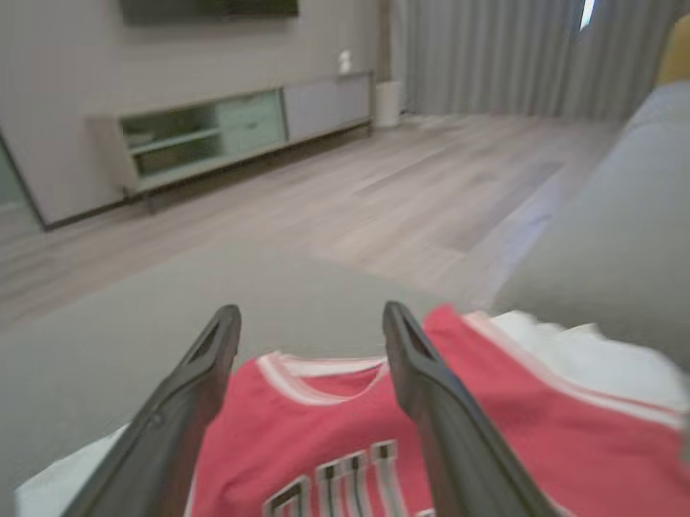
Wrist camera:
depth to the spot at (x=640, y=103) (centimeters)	272.0
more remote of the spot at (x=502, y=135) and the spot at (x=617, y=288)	spot at (x=502, y=135)
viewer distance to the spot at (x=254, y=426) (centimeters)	22.3
